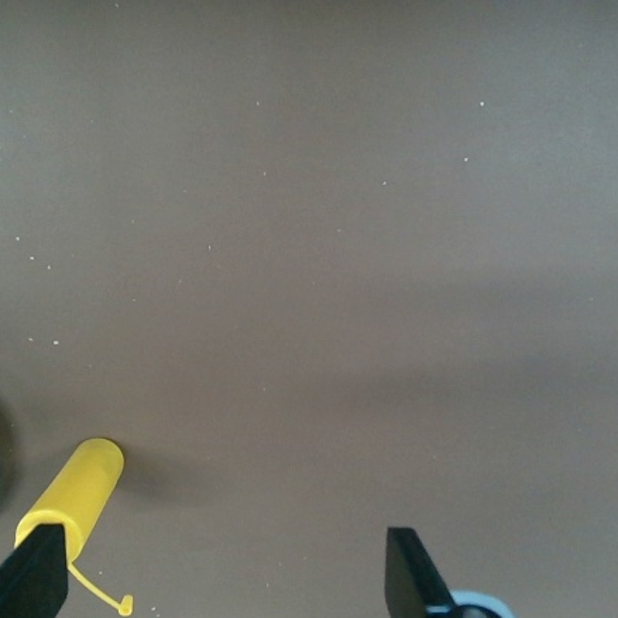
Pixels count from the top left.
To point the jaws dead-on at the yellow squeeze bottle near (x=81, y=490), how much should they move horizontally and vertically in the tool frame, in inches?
Left 5.2 in / down 3.4 in
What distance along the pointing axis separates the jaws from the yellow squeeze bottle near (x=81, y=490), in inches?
10.0 in
